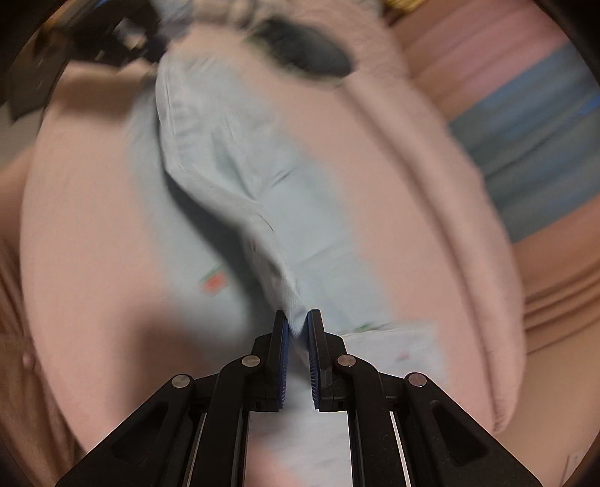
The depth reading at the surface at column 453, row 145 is 67.5 cm.
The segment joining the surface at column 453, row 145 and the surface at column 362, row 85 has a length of 50.9 cm.
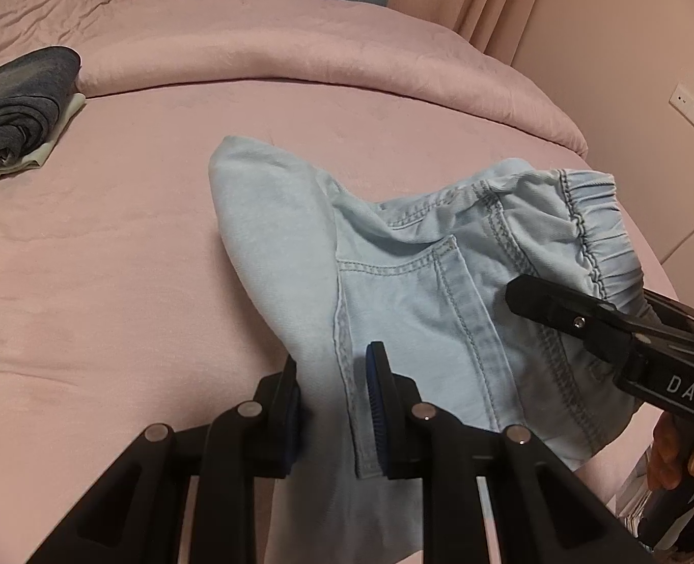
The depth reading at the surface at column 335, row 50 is 38.1 cm.
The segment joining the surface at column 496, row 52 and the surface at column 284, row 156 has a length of 159.7 cm.
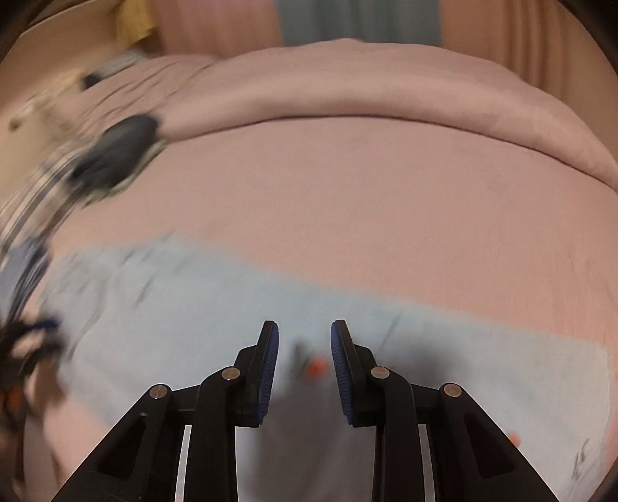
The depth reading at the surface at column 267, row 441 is 9.5 cm.
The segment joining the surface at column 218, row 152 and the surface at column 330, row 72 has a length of 18.4 cm.
